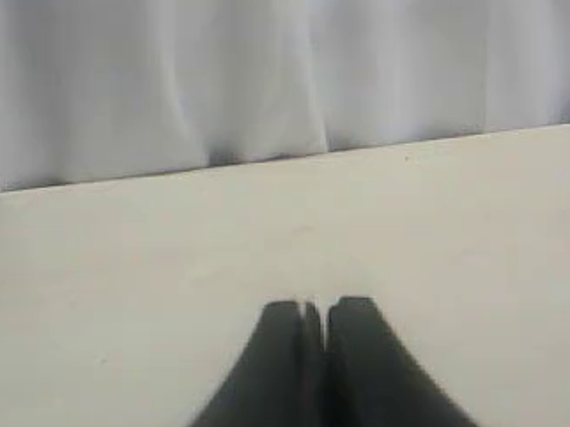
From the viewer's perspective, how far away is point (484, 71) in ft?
2.220

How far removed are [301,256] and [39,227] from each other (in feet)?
0.665

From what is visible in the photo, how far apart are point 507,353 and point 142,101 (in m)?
0.343

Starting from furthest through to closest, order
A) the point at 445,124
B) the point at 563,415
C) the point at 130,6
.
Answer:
the point at 445,124, the point at 130,6, the point at 563,415

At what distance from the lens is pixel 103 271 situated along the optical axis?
57.3cm

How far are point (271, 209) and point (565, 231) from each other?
0.662ft

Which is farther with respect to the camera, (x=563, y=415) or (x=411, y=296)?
(x=411, y=296)

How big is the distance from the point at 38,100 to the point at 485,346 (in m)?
0.383

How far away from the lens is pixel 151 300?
0.537 meters

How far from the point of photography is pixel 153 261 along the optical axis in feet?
1.895

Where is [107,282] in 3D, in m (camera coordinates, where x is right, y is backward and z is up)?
(-0.112, -0.559, -0.043)

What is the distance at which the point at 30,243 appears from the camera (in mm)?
618

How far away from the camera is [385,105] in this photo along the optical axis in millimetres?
688

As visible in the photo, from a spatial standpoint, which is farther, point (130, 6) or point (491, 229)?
point (130, 6)

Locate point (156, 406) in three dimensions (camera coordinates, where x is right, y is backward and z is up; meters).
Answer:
(-0.064, -0.448, -0.097)

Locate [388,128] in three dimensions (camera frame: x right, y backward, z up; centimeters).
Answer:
(8.4, -69.8, 6.9)

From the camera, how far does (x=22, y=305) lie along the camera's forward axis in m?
0.546

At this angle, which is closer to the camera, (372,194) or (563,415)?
(563,415)

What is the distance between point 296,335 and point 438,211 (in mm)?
503

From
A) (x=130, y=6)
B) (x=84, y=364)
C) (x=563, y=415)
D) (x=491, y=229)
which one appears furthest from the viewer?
(x=130, y=6)

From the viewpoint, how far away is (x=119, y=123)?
66.8 cm

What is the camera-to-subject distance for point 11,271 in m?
0.586

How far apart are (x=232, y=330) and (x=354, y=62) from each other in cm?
26.3
